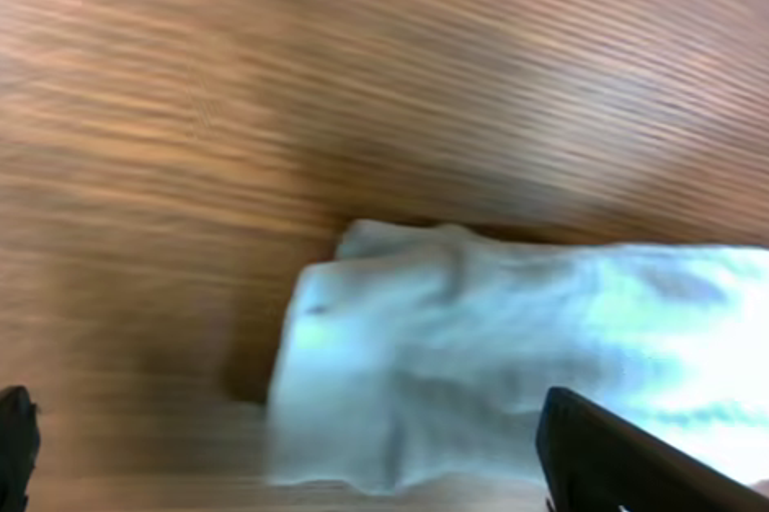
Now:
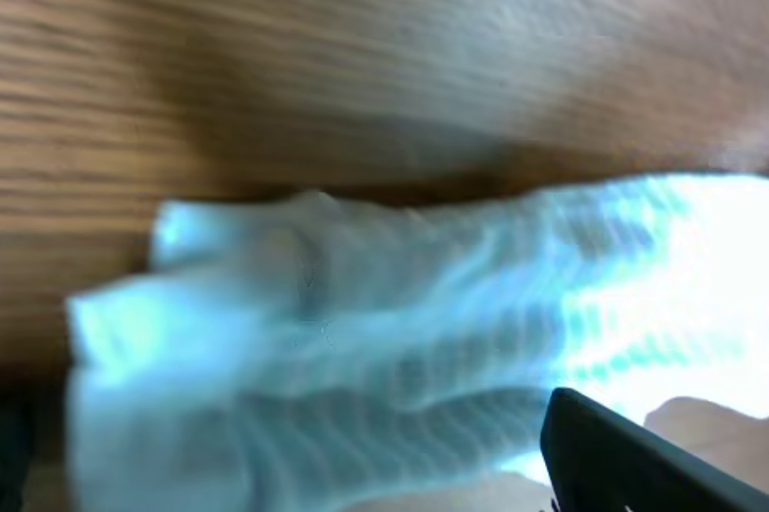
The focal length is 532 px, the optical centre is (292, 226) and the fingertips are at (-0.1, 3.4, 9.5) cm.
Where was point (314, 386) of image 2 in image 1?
[437, 373]
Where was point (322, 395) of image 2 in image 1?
[442, 382]
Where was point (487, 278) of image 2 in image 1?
[579, 308]
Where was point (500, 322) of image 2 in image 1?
[588, 350]
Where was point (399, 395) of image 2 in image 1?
[502, 397]
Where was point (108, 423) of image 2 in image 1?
[303, 368]
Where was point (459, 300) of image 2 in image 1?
[554, 324]
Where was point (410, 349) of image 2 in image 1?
[513, 360]
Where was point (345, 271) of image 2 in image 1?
[477, 280]
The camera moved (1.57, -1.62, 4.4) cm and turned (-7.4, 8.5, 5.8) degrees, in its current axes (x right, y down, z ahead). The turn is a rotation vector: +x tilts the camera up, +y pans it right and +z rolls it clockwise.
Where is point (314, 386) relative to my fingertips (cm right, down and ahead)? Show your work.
Match in image 1: (437, 373)
Lens distortion: small
With the camera's turn undone = (437, 373) rotated by (7.4, -8.5, -5.8) degrees = (362, 287)
Parallax in y = 287 - 386 = -99 px
Pixels from centre = 287 - 226 = 61 px
Depth = (focal length × move down - pixels from centre × move ahead) / parallax = (532 × (-1.62) - 61 × 4.4) / (-99) = (-861.84 - 268.4) / (-99) = -1130.24 / (-99) = 11.4 cm
Right of the camera = (x - centre x) × depth / focal length = (314 - 292) × 11.4 / 532 = 0.5 cm
Down from the camera = (y - centre y) × depth / focal length = (386 - 226) × 11.4 / 532 = 3.4 cm
From the fingertips = (right, down, depth) - fingertips = (0.5, 3.4, 11.4) - (-0.1, 3.4, 9.5) = (0.6, 0.0, 1.9) cm
Is that point where the fingertips would close? no
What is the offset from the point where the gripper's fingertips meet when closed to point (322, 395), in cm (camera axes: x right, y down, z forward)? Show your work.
Match in image 1: (442, 382)
Lens distortion: small
With the camera's turn undone = (442, 382) rotated by (7.4, -8.5, -5.8) degrees = (367, 295)
Parallax in y = 295 - 395 = -100 px
Pixels from centre = 295 - 226 = 69 px
Depth = (focal length × move down - pixels from centre × move ahead) / parallax = (532 × (-1.62) - 69 × 4.4) / (-100) = (-861.84 - 303.6) / (-100) = -1165.44 / (-100) = 11.7 cm
Right of the camera = (x - centre x) × depth / focal length = (322 - 292) × 11.7 / 532 = 0.7 cm
Down from the camera = (y - centre y) × depth / focal length = (395 - 226) × 11.7 / 532 = 3.7 cm
From the fingertips = (right, down, depth) - fingertips = (0.7, 3.7, 11.7) - (-0.1, 3.4, 9.5) = (0.8, 0.3, 2.2) cm
Is that point where the fingertips would close? no
